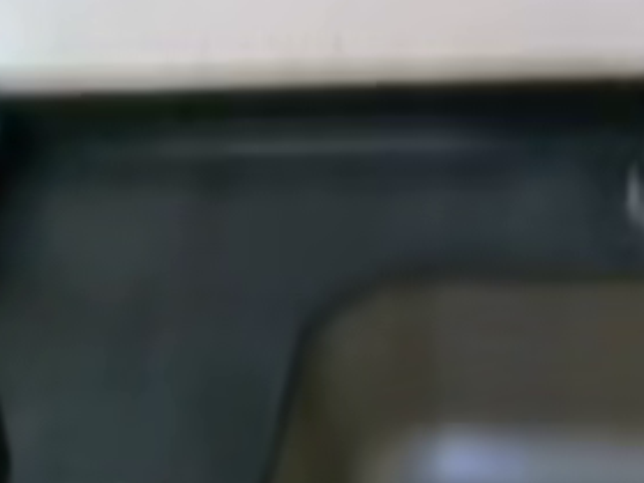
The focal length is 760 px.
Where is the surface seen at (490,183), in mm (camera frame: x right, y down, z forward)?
(114, -39, 503)

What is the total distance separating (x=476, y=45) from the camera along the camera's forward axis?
51.3 centimetres

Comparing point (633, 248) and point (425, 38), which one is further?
point (425, 38)

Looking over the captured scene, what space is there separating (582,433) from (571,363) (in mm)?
50

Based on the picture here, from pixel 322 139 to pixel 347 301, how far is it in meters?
0.16

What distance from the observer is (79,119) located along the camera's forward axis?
1.910 feet

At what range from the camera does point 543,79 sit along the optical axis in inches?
20.06

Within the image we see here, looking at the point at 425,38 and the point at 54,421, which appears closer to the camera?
the point at 54,421

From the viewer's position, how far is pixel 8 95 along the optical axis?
0.58 metres

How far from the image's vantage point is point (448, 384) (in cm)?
49.2

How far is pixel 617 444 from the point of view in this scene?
478 millimetres

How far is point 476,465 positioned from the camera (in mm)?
484

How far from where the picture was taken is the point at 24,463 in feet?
1.32

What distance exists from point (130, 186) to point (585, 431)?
35.7 centimetres

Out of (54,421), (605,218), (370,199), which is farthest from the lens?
(370,199)

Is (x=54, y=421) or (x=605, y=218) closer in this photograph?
(x=54, y=421)

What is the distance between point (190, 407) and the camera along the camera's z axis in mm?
407

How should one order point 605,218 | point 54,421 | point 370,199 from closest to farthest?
point 54,421 < point 605,218 < point 370,199

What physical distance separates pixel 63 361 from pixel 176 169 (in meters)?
0.17

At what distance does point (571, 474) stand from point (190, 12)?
0.40 m

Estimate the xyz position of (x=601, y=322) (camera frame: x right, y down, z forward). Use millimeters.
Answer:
(170, 49, 454)

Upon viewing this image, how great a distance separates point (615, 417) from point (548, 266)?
0.406 feet

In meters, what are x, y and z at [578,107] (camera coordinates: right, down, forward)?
(0.181, -0.094, 0.515)
